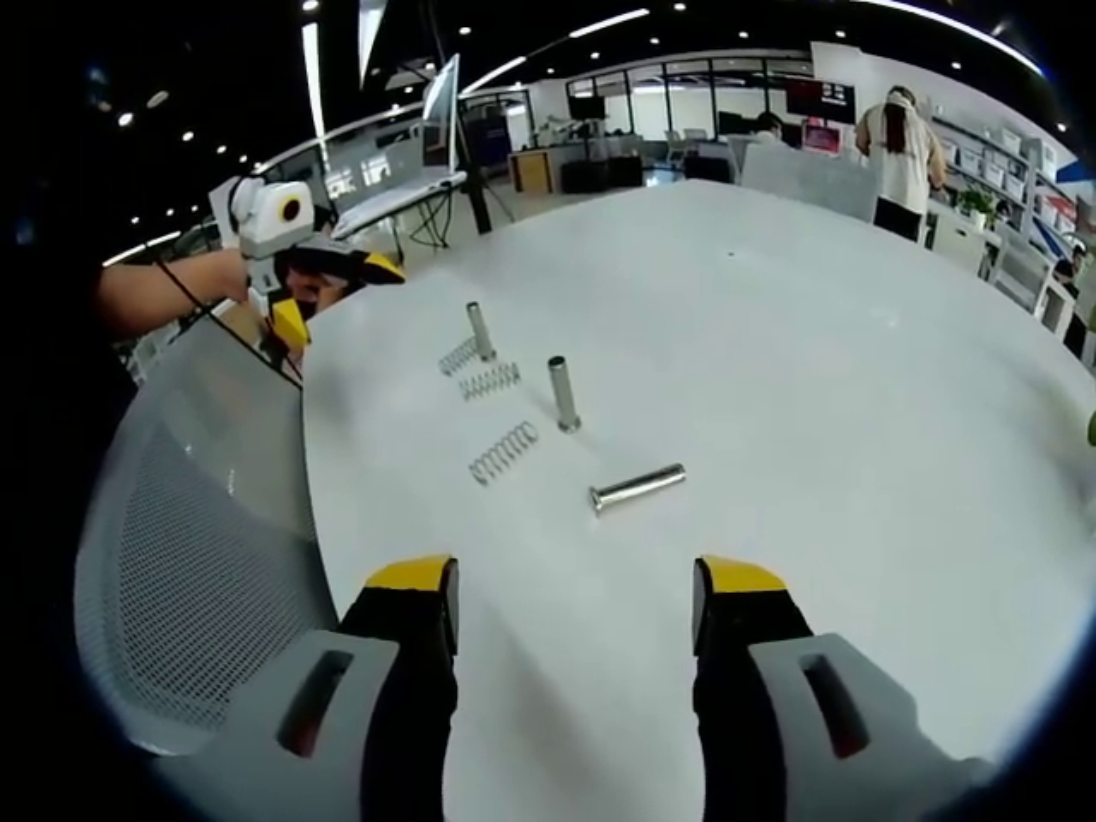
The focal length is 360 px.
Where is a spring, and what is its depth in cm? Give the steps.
Location: (519, 437)
Edges: (474, 478), (533, 429)
Apparent size = sqrt((533 - 474)**2 + (478 - 429)**2) = 77 px
Real size ~ 5.6 cm
Distance from the camera = focal length * real size / apparent size = 360 * 5.6 / 77 = 26.2 cm
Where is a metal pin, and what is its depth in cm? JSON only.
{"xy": [672, 475], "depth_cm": 21.2}
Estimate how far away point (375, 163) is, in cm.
383.1
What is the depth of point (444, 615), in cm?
7.5
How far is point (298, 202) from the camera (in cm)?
23.5
